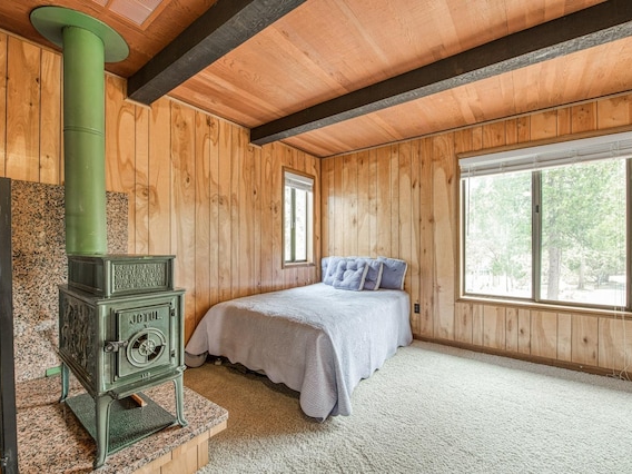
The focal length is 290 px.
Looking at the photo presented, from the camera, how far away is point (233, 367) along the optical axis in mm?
2624

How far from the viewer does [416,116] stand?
293cm

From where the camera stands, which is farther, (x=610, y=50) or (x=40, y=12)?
(x=610, y=50)

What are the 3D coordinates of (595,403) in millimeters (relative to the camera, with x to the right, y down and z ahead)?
(1990, 1184, 2082)

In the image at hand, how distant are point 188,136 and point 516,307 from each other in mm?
3537

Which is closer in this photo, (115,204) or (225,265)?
(115,204)

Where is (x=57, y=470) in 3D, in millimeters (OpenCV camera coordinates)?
(-1010, 910, 1134)

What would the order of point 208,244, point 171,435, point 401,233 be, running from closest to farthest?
point 171,435
point 208,244
point 401,233

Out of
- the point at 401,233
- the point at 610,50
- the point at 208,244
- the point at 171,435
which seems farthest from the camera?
the point at 401,233

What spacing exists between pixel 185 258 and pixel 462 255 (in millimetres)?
2867

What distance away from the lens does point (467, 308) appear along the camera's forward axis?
314 centimetres

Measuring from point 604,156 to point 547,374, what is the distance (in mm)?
1940

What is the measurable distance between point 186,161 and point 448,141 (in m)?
2.76

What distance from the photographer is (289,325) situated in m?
2.15

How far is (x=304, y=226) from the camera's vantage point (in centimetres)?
416

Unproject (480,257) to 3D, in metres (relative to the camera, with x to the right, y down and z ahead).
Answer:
(1.80, 0.23, 3.21)

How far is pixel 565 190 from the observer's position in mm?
2754

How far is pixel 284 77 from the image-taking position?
2.23 metres

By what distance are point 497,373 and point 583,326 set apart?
0.87 m

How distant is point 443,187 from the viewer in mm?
3291

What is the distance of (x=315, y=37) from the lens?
5.90ft

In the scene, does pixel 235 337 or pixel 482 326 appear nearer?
pixel 235 337

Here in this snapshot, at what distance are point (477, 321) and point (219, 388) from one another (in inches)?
102
